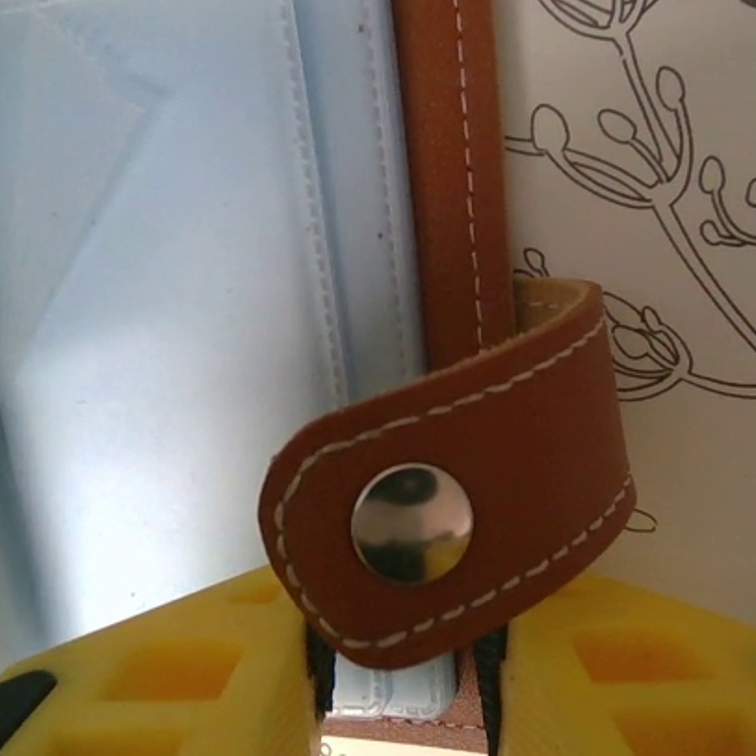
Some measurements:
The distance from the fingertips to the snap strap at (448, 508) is 3.8 centimetres.
